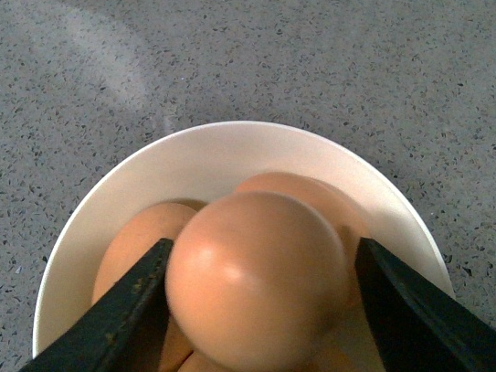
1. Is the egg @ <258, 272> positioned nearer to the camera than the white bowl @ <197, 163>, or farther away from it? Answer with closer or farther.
closer
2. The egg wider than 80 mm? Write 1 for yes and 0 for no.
0
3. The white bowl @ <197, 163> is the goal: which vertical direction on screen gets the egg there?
up
